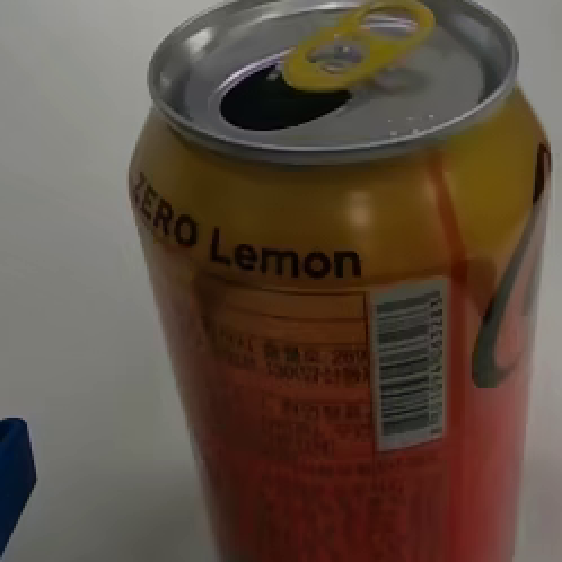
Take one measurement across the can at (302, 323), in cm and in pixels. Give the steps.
Physical size: about 5.9 cm
Edges: (163, 323), (533, 323)
Size in the image = 533 - 163 = 370 px
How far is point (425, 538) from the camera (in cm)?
15.4
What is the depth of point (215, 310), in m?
0.124
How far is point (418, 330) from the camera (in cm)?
12.4
